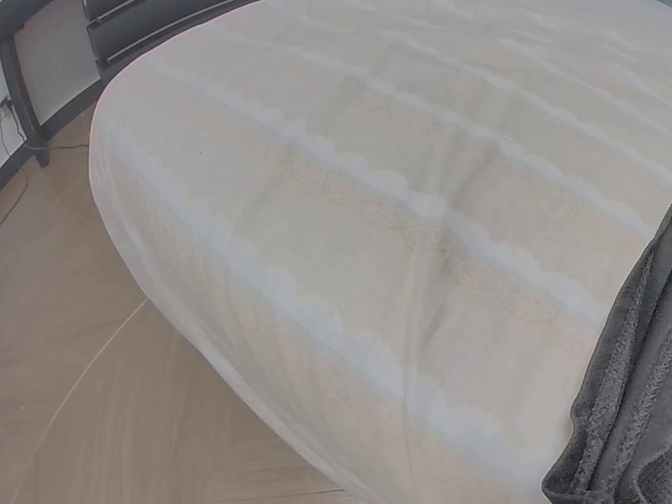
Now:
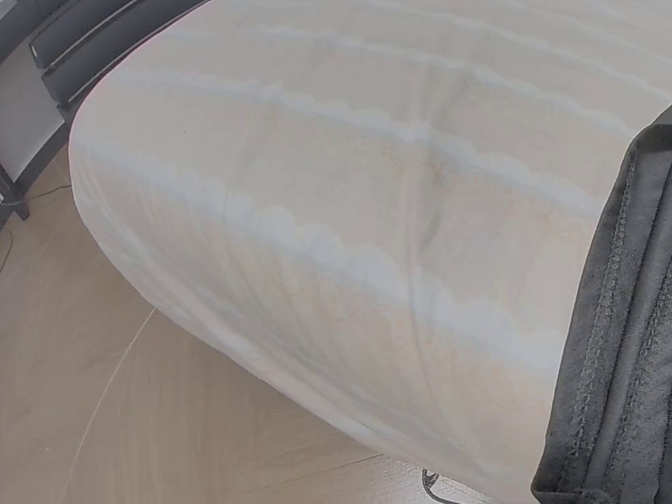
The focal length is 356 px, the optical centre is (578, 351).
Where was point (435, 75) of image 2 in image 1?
[460, 142]
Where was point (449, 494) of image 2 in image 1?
out of view
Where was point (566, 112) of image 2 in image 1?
[584, 202]
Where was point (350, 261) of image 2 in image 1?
[348, 344]
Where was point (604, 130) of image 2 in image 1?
[619, 226]
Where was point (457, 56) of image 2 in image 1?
[485, 122]
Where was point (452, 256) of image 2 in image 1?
[451, 357]
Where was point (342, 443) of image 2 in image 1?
[316, 470]
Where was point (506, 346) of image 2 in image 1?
[494, 459]
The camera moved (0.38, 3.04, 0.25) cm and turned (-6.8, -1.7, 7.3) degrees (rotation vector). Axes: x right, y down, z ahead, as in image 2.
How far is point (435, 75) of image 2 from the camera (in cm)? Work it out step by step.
In image 1: (460, 142)
Lens distortion: too large to triangulate
Depth ~ 17.7 cm
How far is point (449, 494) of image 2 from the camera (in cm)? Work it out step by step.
In image 1: out of view, so can't triangulate
Depth ~ 48.1 cm
